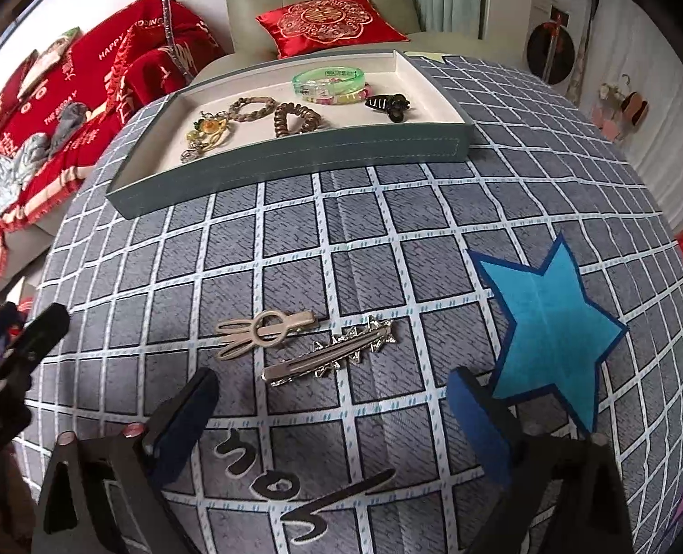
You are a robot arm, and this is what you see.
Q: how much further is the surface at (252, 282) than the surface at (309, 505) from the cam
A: 5.7 centimetres
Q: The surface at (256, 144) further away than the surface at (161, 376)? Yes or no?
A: yes
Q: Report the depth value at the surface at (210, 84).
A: 26.9 centimetres
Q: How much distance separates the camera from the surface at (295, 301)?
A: 14.3 centimetres
